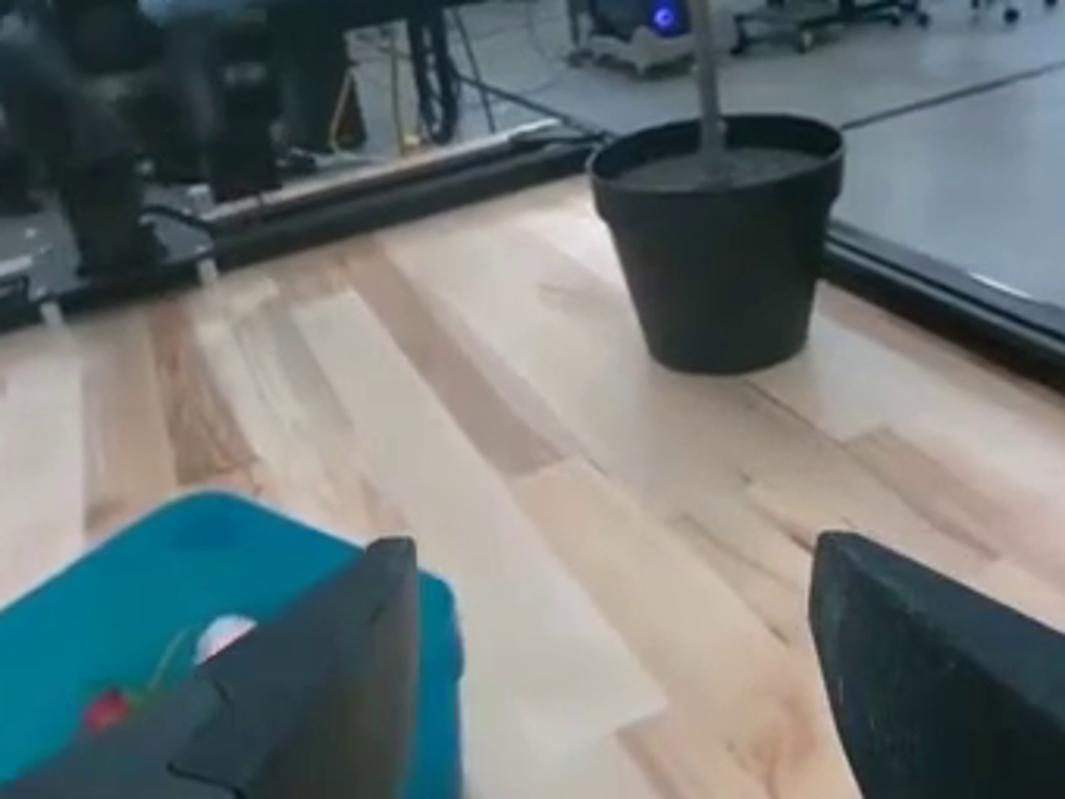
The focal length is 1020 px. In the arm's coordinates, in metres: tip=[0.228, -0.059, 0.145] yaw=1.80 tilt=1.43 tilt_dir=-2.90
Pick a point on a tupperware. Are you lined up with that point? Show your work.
Tupperware: pixel (114, 672)
Going straight down, the gripper lands: below the image
Error right in the image ≈ -0.156 m
Error up in the image ≈ 0.150 m
Image right, in the arm's axes = (cos(yaw), sin(yaw)) = (cos(1.80), sin(1.80)) = (-0.227, 0.974)
Image up, in the arm's axes = (-sin(yaw), cos(yaw)) = (-0.974, -0.227)
Move = error right × image right + error up × image up = -0.156 × (-0.227, 0.974) + 0.150 × (-0.974, -0.227) = (-0.111, -0.186) m
New position = tip + move = (0.228, -0.059) + (-0.111, -0.186) = (0.117, -0.245) m
Distance to move = √((-0.111)² + (-0.186)²) = 0.217 m
Lined up (within 0.02 m)? 0.217 ≥ 0.02, so no
